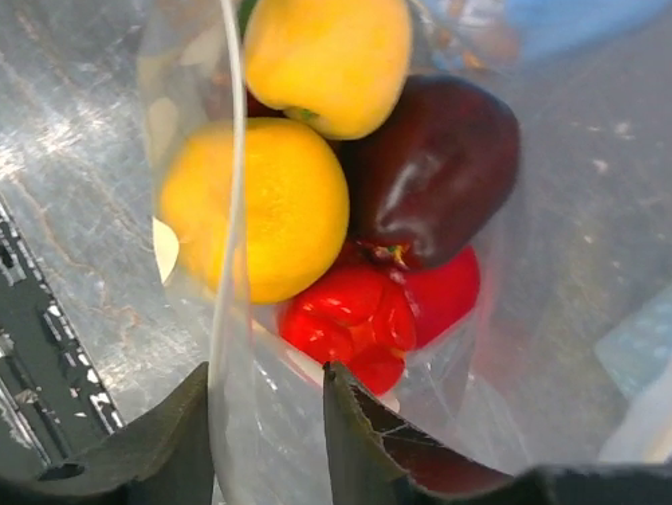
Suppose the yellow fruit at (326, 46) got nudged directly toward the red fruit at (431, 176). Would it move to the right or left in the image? right
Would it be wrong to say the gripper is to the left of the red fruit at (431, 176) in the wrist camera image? no
